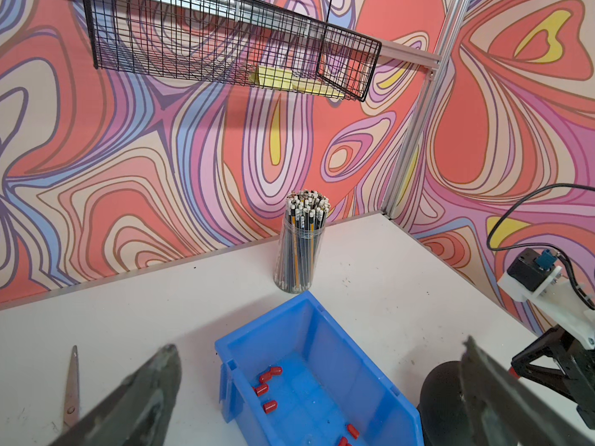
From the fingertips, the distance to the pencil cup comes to 42.7 centimetres.
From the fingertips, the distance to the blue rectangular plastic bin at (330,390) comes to 40.0 centimetres.
